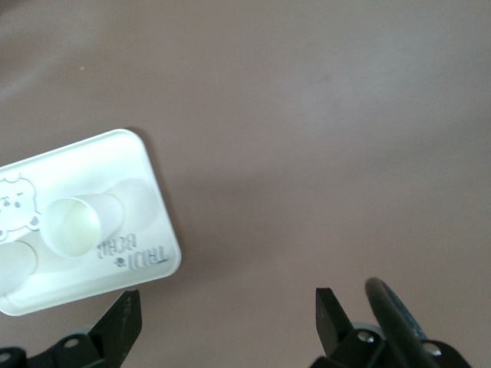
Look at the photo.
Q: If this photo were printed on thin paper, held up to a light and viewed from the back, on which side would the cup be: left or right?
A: Right
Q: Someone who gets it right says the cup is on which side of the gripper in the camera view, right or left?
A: Left
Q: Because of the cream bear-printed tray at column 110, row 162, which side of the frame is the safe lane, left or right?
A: Right
